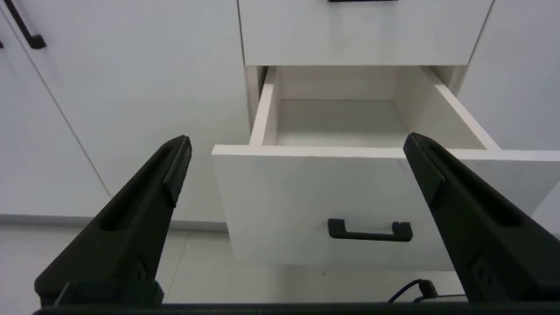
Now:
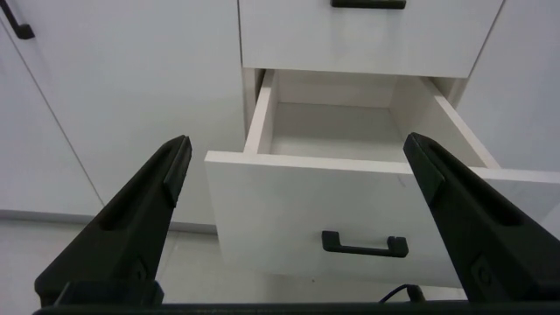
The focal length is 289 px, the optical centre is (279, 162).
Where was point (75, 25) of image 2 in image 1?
[83, 34]
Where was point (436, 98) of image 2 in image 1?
[436, 87]
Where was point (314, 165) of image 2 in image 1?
[317, 154]
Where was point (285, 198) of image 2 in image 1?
[291, 187]
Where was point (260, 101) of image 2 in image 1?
[263, 97]
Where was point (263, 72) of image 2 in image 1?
[266, 69]
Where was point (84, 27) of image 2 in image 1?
[92, 35]
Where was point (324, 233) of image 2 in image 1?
[329, 221]
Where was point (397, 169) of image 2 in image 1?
[398, 154]
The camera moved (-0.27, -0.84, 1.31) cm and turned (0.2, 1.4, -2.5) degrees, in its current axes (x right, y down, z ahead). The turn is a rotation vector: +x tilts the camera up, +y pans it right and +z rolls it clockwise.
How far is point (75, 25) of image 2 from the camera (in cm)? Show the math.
In image 1: (83, 34)
Lens distortion: small
Corrected for the turn = (83, 34) rotated by (-0.2, -1.4, 2.5) degrees = (79, 24)
Shift in x = 79 − 75 = 4 px, too small to triangulate
Depth ≈ 47.6 cm
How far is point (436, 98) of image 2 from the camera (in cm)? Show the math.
In image 1: (436, 87)
Lens distortion: small
Corrected for the turn = (436, 87) rotated by (-0.2, -1.4, 2.5) degrees = (430, 96)
Shift in x = 430 − 436 = -6 px, too small to triangulate
Depth ≈ 50.6 cm
